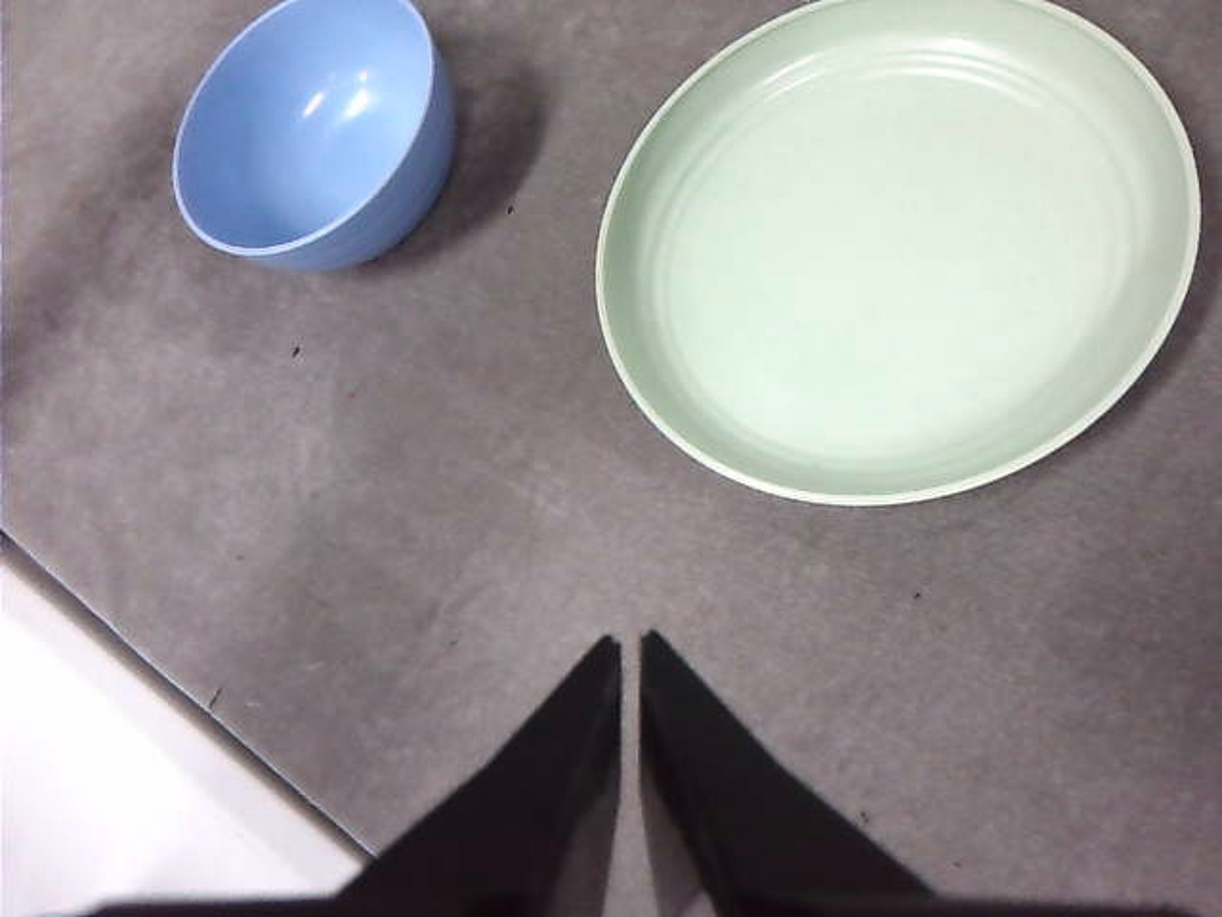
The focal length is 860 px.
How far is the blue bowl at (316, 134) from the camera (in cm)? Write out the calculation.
Physical span ≈ 13.1 cm
Edge pixels: (178, 134), (453, 134)
Span in pixels = 453 − 178 = 275 px
Distance from the camera = focal length × physical span ÷ span in pixels = 860 × 13.1 ÷ 275 = 41.0 cm
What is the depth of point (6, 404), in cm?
46.8
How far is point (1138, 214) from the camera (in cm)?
29.2
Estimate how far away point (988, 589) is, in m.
0.278
